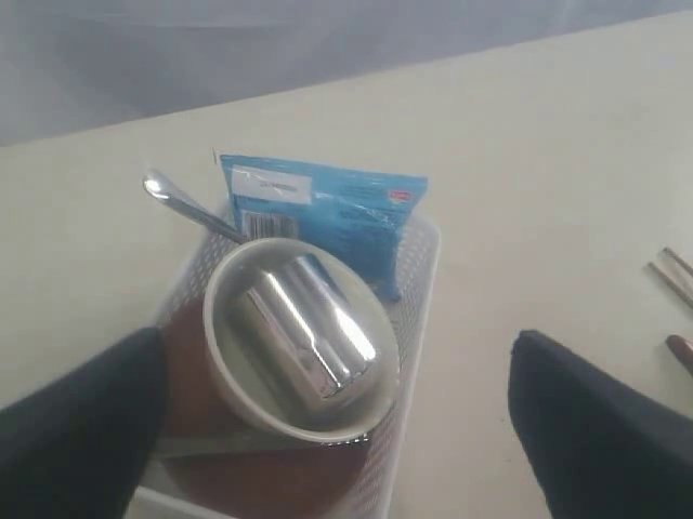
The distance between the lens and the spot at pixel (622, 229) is 20.3 inches.
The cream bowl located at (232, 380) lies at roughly 10.4 inches from the camera.
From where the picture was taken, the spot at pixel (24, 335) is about 14.6 inches away.
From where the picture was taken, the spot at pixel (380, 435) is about 13.9 inches away.
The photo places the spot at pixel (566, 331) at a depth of 17.0 inches.
